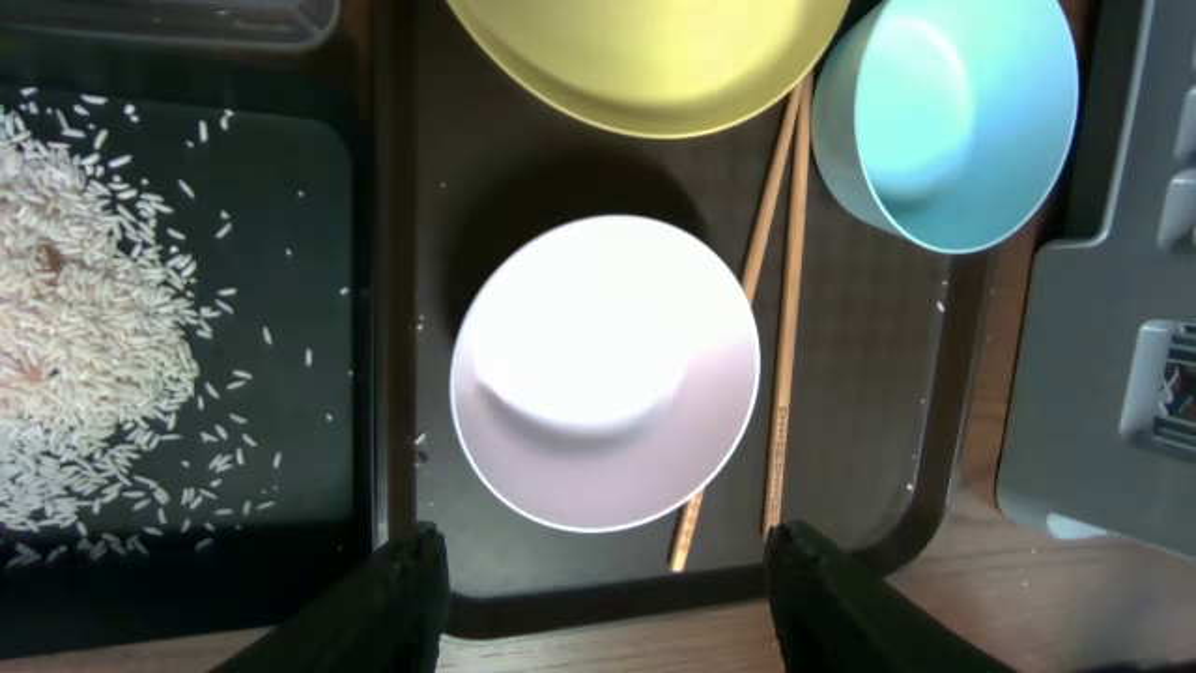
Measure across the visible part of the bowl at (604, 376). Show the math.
True size ~ 12.0 cm
Edges: (463, 444), (747, 302)
Apparent size = sqrt((747 - 463)**2 + (444 - 302)**2) = 318 px
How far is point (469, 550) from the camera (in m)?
0.27
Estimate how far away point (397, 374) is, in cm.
24.1
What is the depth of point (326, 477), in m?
0.24
